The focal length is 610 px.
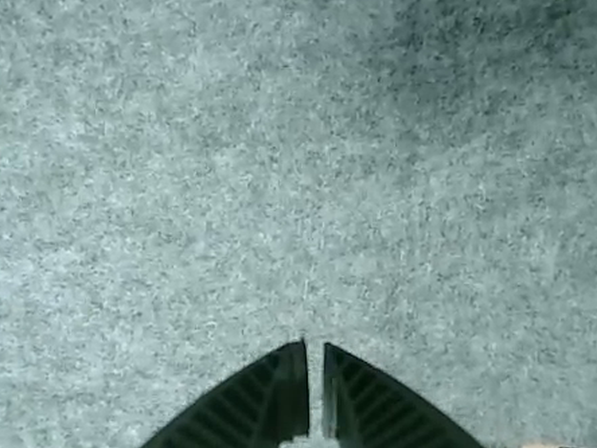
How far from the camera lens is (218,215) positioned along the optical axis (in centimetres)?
20.6

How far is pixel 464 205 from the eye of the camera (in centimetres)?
19.7

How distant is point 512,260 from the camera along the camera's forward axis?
0.201m

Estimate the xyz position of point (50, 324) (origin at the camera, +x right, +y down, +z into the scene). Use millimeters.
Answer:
(-89, 37, 225)

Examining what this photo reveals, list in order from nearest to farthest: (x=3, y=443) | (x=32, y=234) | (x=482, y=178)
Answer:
(x=482, y=178), (x=32, y=234), (x=3, y=443)

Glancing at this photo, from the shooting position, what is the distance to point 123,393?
9.14 inches

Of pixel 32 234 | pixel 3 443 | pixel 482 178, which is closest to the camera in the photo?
pixel 482 178

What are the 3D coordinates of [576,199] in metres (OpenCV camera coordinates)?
(0.090, -0.008, 0.193)

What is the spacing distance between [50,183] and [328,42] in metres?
0.102

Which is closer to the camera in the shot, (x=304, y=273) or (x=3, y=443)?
(x=304, y=273)

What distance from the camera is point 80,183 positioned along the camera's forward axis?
20.7cm

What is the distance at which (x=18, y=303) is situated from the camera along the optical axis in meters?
0.224

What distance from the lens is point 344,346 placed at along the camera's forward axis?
0.217 m

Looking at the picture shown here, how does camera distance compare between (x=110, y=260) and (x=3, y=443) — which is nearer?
(x=110, y=260)

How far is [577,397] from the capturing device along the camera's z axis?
21.1cm

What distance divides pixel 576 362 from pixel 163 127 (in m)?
0.162

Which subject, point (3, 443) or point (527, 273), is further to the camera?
point (3, 443)

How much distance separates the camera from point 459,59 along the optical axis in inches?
7.23

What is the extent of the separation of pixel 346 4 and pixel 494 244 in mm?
90

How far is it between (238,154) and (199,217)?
0.085ft

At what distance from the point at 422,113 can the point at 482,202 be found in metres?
0.035

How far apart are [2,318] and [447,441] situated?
0.604ft

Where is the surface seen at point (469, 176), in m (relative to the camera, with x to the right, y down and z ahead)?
(0.055, -0.015, 0.194)
